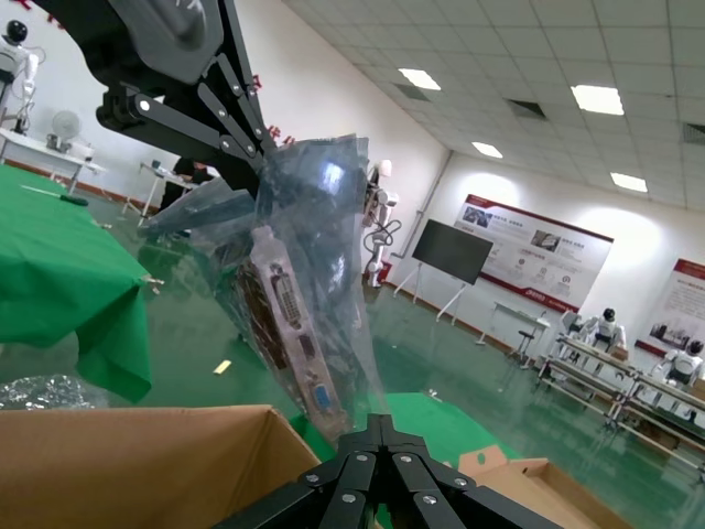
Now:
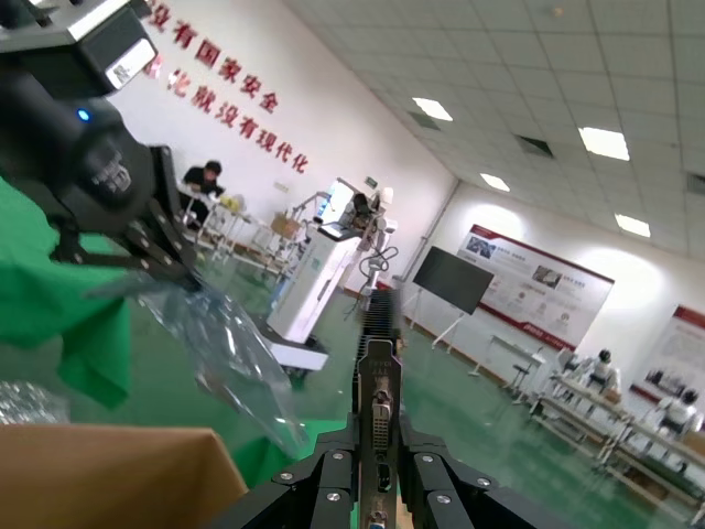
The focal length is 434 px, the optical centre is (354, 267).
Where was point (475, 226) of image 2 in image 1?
[470, 196]
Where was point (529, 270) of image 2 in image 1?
[527, 236]
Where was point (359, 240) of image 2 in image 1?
[362, 216]
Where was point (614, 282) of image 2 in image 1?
[613, 241]
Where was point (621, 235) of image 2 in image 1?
[618, 193]
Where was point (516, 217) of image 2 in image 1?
[511, 184]
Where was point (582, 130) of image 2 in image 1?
[574, 88]
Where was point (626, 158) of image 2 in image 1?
[620, 113]
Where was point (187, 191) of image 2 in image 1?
[179, 181]
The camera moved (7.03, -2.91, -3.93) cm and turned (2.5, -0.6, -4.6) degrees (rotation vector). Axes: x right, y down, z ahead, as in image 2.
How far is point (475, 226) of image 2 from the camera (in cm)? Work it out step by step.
In image 1: (470, 196)
Lens distortion: small
Without the rotation = (470, 196) rotated by (-2.5, 0.6, 4.6) degrees = (479, 225)
Parallax in x = 479 - 475 = 4 px, too small to triangulate
Depth ≈ 893.3 cm
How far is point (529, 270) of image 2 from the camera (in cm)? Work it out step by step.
In image 1: (527, 236)
Lens distortion: small
Without the rotation = (527, 236) rotated by (-2.5, 0.6, 4.6) degrees = (533, 269)
Parallax in x = 533 - 529 = 4 px, too small to triangulate
Depth ≈ 819.2 cm
